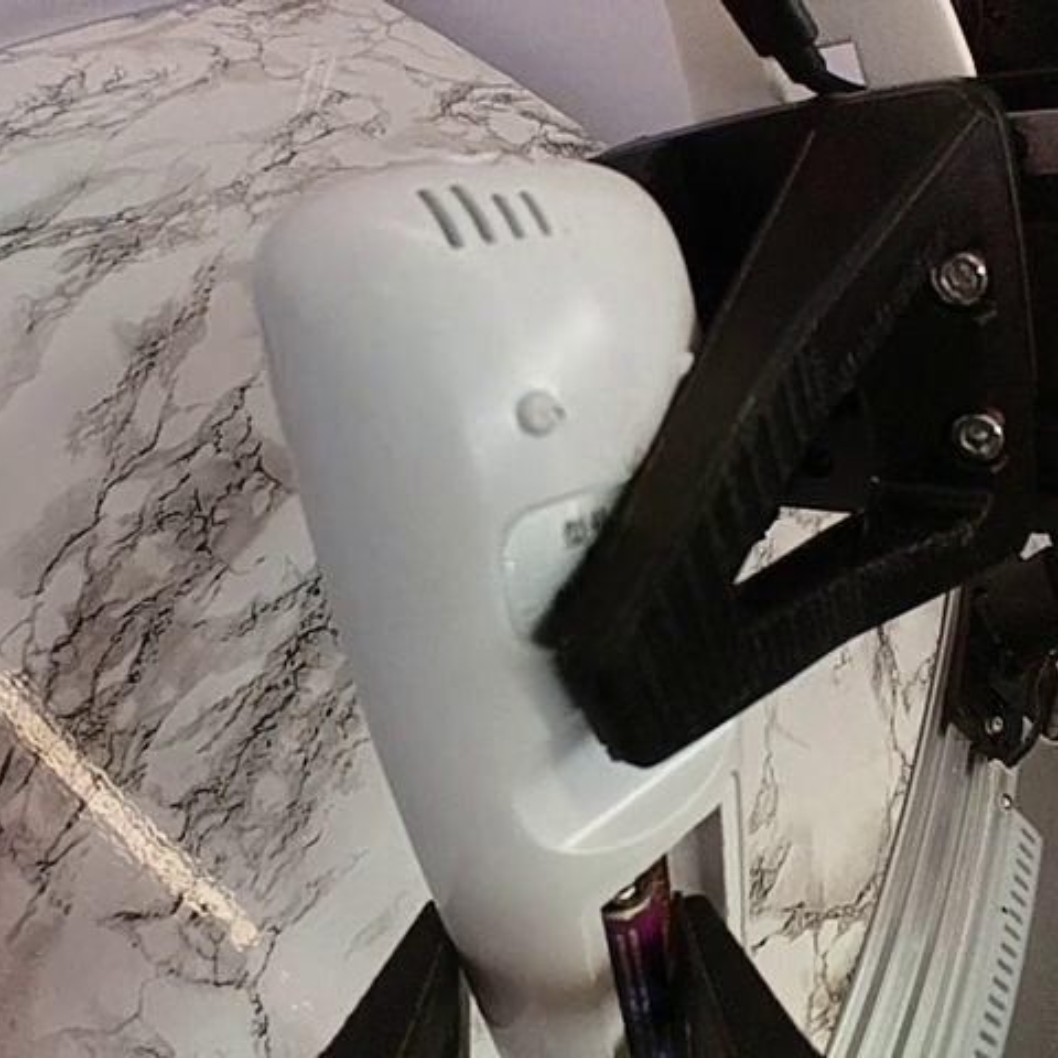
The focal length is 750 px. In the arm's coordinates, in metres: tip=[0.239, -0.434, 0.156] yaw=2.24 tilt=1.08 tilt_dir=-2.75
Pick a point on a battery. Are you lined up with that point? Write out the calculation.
Battery: pixel (638, 915)
Going straight down, the gripper lands at: (568, 931)
Error right in the picture ≈ 0.000 m
Error up in the picture ≈ 0.000 m
Picture right, in the arm's axes = (cos(yaw), sin(yaw)) = (cos(2.24), sin(2.24)) = (-0.620, 0.784)
Picture up, in the arm's axes = (-sin(yaw), cos(yaw)) = (-0.784, -0.620)
Move = error right × picture right + error up × picture up = 0.000 × (-0.620, 0.784) + 0.000 × (-0.784, -0.620) = (0.000, 0.000) m
New position = tip + move = (0.239, -0.434) + (0.000, 0.000) = (0.239, -0.434) m
Length of the move = √(0.000² + 0.000²) = 0.000 m
Lined up (within 0.02 m)? 0.000 < 0.02, so yes
